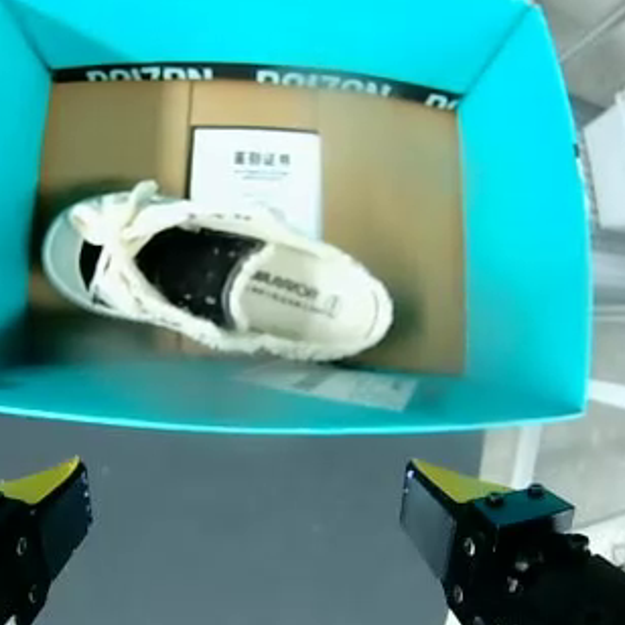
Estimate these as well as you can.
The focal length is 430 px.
If the robot exchanged the positions of the teal shoebox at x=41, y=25 and the shoe, would the teal shoebox appear on the left or right of the shoe?
(A) right
(B) left

(A) right

The gripper is over the teal shoebox and must go to the shoe. Which way across the image should it move, right or left?
(A) left
(B) right

(B) right

Calling sorted(objects, key=lambda o: o.y) on pixel coordinates with y pointing down, which is last, the teal shoebox or the shoe?
(A) the shoe
(B) the teal shoebox

(A) the shoe

